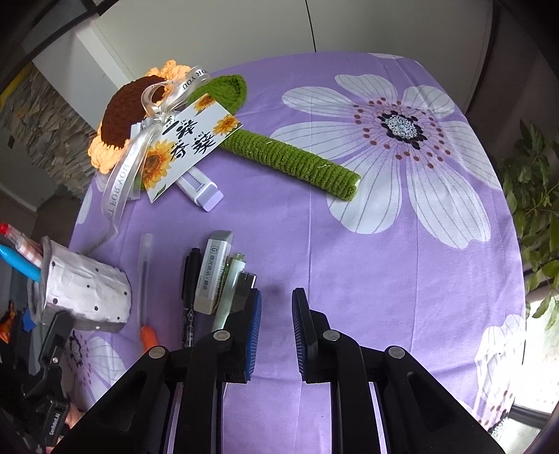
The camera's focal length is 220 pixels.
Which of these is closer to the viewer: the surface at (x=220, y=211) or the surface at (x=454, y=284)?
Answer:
The surface at (x=454, y=284)
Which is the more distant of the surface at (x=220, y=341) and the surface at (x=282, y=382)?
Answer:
The surface at (x=282, y=382)
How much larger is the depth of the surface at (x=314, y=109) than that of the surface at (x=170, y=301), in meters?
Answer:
~0.040 m
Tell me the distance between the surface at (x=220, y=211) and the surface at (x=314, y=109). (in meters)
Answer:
~0.148 m
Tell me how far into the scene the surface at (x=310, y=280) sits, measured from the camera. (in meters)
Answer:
~0.144 m
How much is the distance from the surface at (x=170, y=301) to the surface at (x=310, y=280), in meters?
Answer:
~0.116 m
